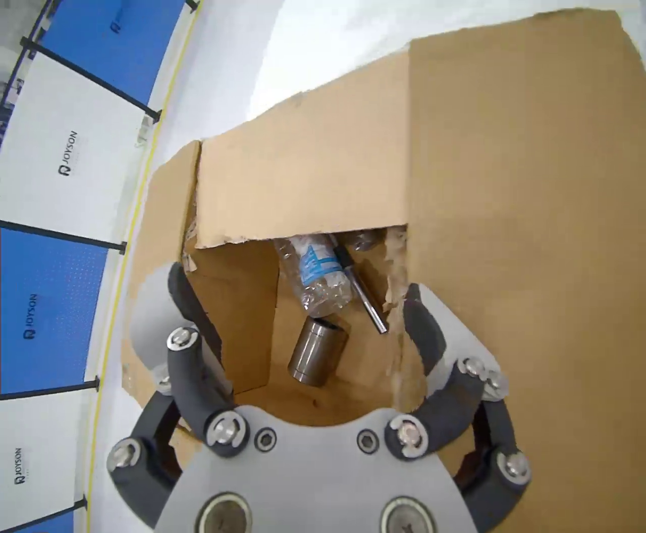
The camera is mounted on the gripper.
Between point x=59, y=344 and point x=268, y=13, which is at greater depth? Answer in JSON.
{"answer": "point x=59, y=344"}
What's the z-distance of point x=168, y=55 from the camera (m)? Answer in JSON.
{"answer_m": 2.42}
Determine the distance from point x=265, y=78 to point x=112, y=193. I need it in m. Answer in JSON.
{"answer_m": 2.56}
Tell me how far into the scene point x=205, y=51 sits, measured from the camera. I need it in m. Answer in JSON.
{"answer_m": 2.19}
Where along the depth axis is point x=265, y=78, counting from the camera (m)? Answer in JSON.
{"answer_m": 0.49}
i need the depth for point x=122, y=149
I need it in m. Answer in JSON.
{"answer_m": 2.24}
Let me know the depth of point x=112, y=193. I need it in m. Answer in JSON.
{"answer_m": 2.24}
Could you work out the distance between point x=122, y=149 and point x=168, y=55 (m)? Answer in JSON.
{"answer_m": 1.20}
